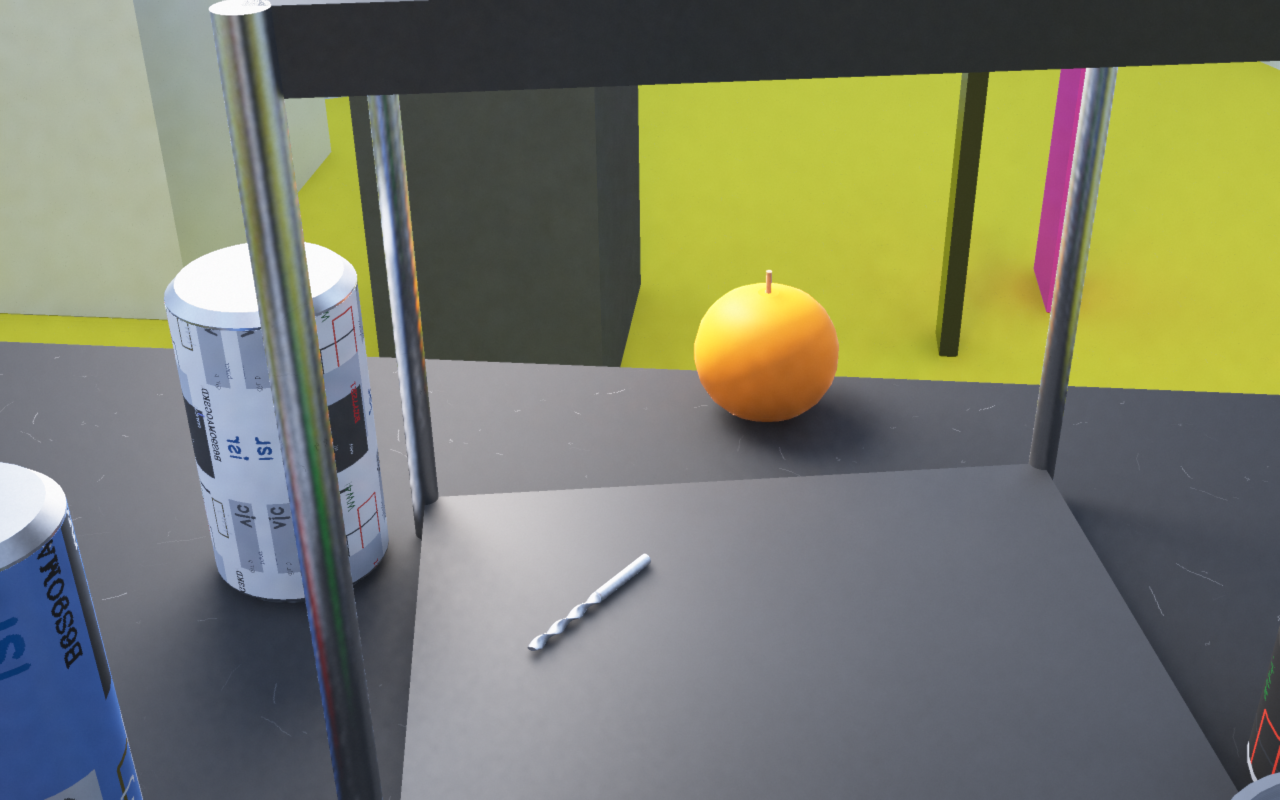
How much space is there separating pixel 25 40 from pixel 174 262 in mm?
444

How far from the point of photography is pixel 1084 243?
21.03 inches

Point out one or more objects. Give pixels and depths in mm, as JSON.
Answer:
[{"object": "can", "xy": [248, 425], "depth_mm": 499}]

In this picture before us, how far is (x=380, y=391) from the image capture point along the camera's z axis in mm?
680

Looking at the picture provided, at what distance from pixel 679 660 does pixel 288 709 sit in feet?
0.440

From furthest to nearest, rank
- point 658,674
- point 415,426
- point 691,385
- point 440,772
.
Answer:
point 691,385 → point 415,426 → point 658,674 → point 440,772

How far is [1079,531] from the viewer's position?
547mm

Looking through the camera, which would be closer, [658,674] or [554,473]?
[658,674]

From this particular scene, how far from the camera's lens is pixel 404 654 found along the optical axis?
0.516 meters

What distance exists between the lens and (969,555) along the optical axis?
0.535 m

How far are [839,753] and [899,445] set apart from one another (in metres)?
0.212

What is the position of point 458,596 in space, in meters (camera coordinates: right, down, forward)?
(-0.065, 0.070, 0.518)

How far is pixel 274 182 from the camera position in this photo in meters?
0.264

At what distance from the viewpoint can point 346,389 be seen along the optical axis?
0.511 m

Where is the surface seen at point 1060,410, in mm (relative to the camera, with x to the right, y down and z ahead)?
(166, 4, 571)

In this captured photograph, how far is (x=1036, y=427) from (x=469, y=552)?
23.0 centimetres

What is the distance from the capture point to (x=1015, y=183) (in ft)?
10.547

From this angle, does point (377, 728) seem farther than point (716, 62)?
Yes
